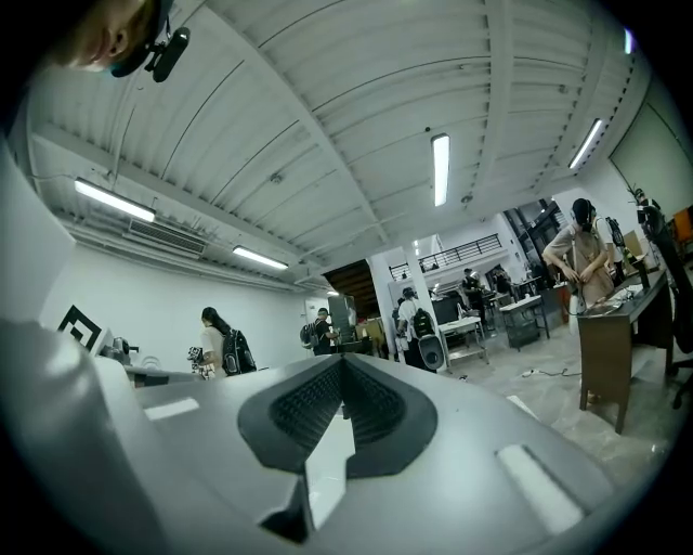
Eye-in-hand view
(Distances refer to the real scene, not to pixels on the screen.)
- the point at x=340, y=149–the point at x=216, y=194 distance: 1.58 m.
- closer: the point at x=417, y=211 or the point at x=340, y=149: The point at x=340, y=149.
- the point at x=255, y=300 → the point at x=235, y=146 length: 3.28 m.
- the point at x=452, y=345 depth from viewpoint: 2.76 m.
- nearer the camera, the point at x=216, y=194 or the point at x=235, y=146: The point at x=235, y=146.
